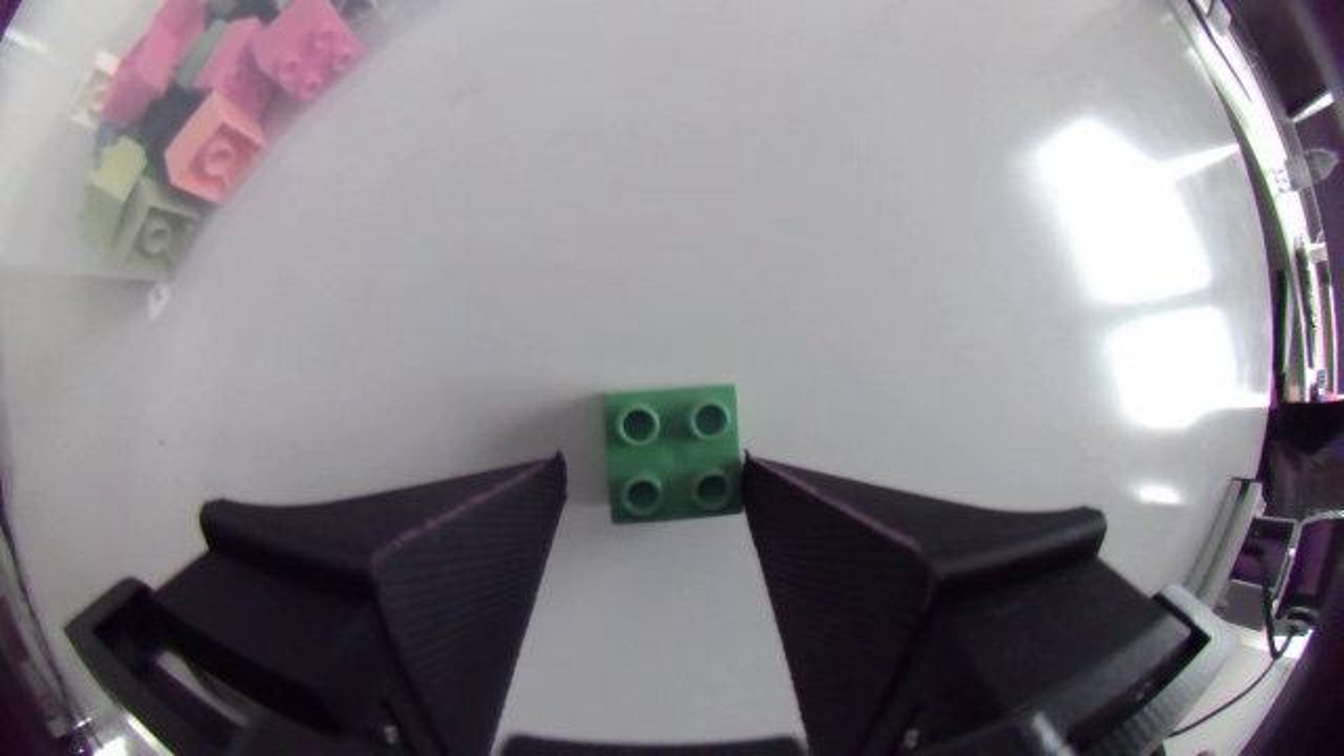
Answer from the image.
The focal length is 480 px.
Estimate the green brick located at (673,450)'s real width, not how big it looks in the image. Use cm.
2.9 cm

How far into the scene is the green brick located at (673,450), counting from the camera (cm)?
10.2 cm

